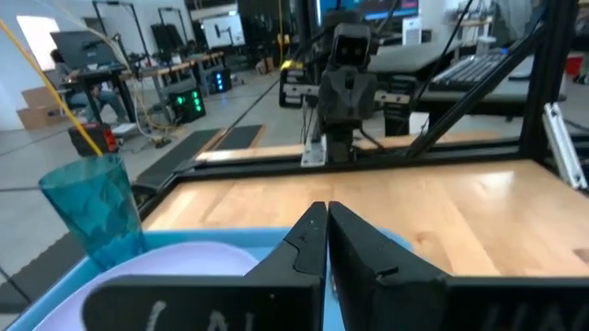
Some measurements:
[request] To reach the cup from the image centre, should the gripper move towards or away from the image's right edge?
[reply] away from
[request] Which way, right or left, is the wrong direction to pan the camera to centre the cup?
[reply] right
